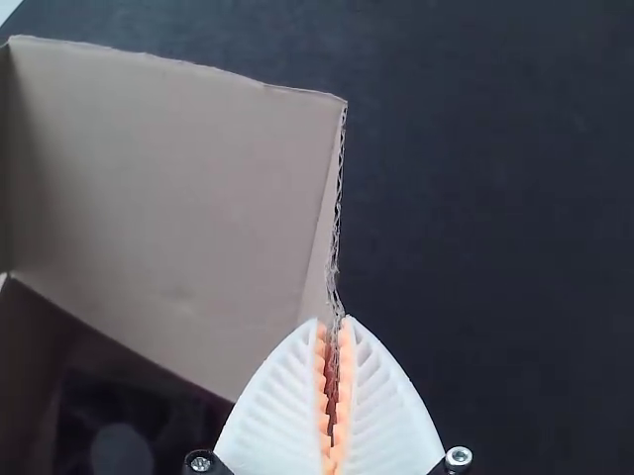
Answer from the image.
Query: Say the depth of the surface at 409,151.
Result: 34.8 centimeters
Query: Which one is deeper in the image, the surface at 273,441 or the surface at 621,246?
Result: The surface at 621,246
Query: What depth would a depth sensor at the camera report for the surface at 557,32?
Result: 39.0 centimeters
Query: How much distance separates the camera from the surface at 422,267?
Result: 31.6 centimeters
Query: I want to know how far the surface at 403,274 is from the camera.
Result: 31.5 centimeters
Query: Tell me how far into the scene the surface at 513,364 sits, measured from the camera.
Result: 28.7 centimeters
